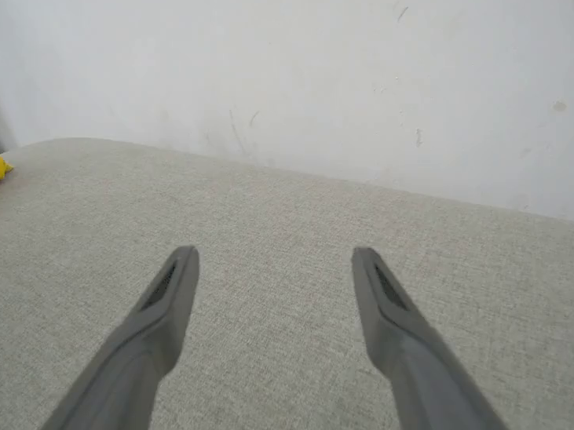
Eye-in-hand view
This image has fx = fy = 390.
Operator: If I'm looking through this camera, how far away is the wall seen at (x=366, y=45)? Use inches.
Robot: 17
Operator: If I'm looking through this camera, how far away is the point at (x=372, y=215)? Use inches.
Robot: 11
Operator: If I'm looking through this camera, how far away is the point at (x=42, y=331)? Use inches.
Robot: 8
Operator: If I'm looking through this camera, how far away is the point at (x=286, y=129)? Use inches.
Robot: 21
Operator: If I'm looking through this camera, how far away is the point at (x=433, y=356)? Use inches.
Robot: 3
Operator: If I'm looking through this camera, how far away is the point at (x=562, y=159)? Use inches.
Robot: 15
